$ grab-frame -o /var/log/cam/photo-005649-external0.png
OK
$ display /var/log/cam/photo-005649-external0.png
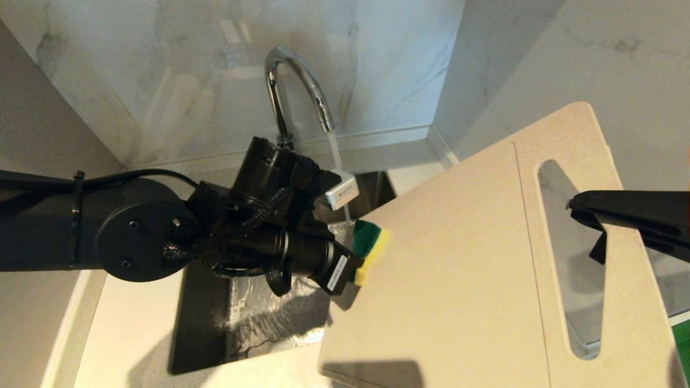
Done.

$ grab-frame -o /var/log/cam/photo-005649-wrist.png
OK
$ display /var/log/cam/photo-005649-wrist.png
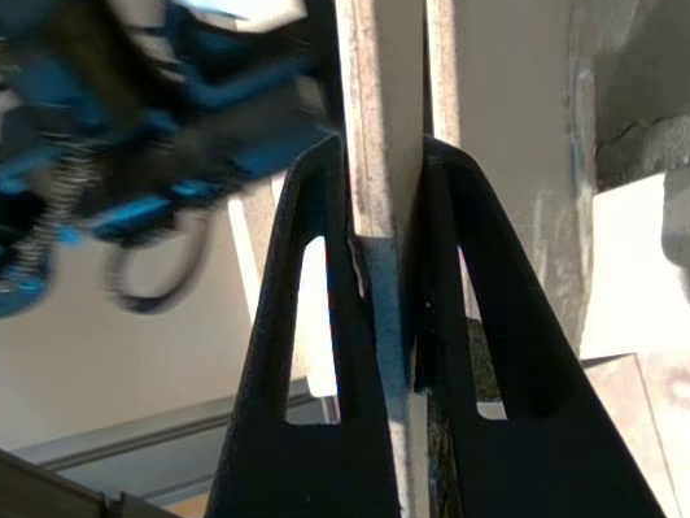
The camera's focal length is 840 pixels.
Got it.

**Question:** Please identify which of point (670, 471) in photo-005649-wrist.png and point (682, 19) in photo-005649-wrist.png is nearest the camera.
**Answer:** point (682, 19) in photo-005649-wrist.png

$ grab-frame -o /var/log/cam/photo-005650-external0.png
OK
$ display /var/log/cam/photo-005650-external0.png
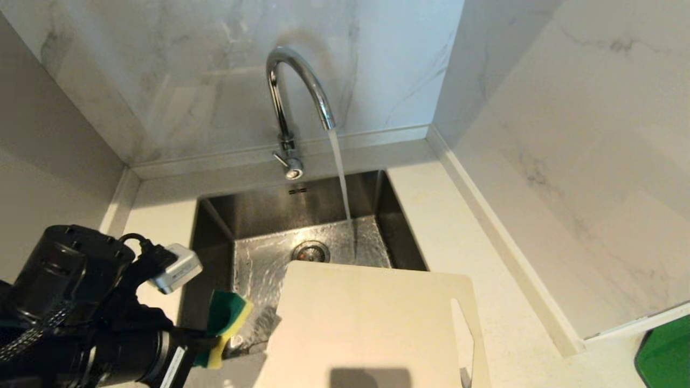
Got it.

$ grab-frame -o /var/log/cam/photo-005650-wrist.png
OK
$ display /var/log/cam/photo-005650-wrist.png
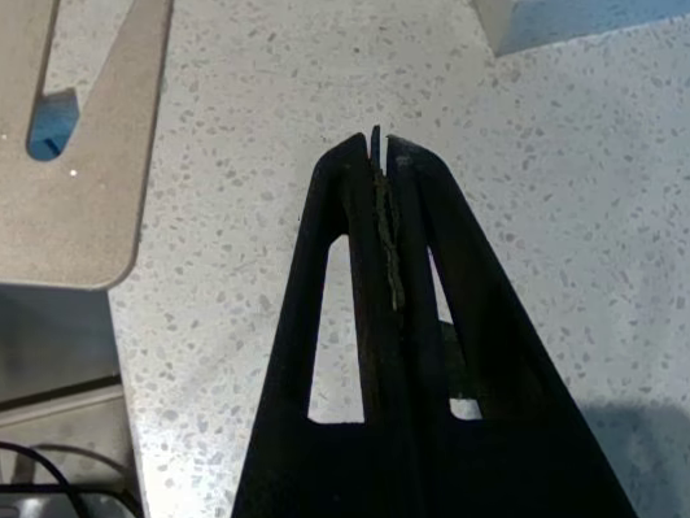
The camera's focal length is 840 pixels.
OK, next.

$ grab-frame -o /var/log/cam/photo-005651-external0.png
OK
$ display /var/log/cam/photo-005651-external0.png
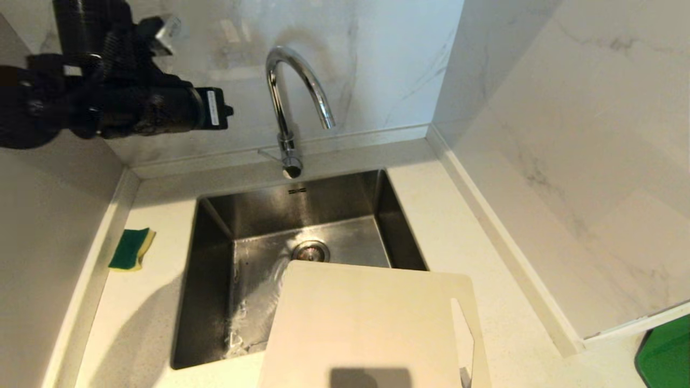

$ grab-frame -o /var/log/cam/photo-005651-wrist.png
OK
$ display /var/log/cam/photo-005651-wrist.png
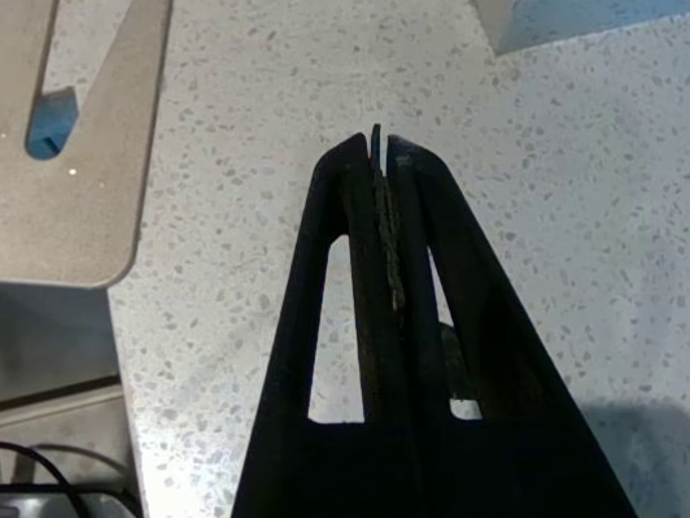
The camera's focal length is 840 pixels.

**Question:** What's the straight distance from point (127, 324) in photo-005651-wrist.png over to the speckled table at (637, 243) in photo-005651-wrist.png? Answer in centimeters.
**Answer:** 18.5

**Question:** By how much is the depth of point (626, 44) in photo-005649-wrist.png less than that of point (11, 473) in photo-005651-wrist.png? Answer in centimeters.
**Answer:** 37.1

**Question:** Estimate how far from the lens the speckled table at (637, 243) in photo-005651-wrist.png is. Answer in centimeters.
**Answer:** 30.8

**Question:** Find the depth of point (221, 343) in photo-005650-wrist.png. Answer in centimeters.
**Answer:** 29.6

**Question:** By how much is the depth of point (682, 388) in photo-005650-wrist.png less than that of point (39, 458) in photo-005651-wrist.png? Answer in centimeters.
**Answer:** 80.7

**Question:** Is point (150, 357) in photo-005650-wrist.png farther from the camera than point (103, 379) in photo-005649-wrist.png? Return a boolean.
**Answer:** False

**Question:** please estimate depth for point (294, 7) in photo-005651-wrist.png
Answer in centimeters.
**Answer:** 32.6

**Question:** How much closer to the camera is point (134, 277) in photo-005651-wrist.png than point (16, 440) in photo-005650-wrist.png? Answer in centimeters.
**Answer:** 81.8

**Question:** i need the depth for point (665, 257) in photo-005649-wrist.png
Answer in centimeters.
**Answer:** 49.3

